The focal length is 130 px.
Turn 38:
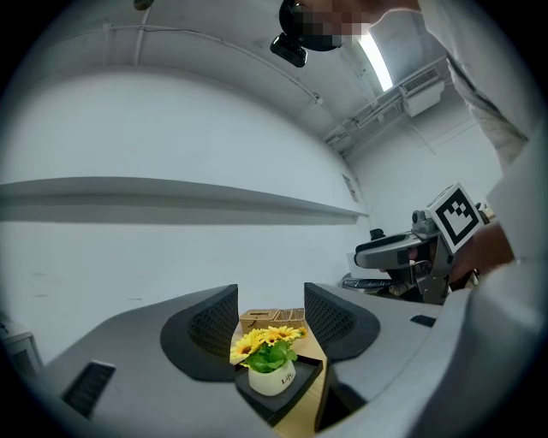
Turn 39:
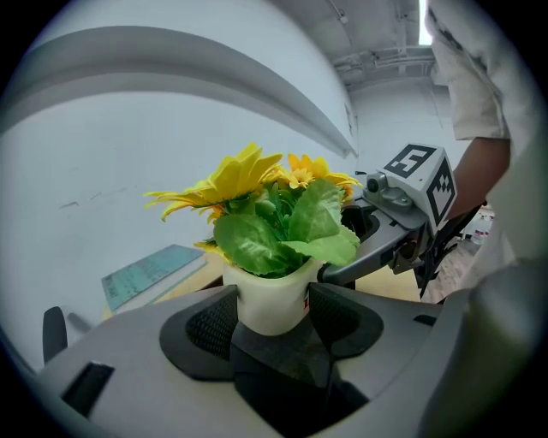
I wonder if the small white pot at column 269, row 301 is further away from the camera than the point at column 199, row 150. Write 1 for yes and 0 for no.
0
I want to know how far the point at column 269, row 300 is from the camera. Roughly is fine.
Somewhere near 8cm.
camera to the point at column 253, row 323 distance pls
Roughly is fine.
About 9cm.
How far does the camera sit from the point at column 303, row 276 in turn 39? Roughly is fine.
Around 9cm.
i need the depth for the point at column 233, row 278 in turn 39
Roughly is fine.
9cm or so.
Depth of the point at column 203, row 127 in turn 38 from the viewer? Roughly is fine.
Its depth is about 64cm.
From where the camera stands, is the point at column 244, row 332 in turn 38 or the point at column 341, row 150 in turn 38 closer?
The closer one is the point at column 244, row 332 in turn 38.
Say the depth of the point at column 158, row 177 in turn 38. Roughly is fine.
It's about 42cm away.
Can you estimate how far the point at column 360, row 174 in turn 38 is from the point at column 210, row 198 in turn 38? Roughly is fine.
Around 298cm.
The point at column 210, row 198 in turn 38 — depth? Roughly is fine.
Looks like 68cm.
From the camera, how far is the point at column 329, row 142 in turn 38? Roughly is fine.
Somewhere near 220cm.
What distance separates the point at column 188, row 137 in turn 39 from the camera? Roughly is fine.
Depth: 34cm.
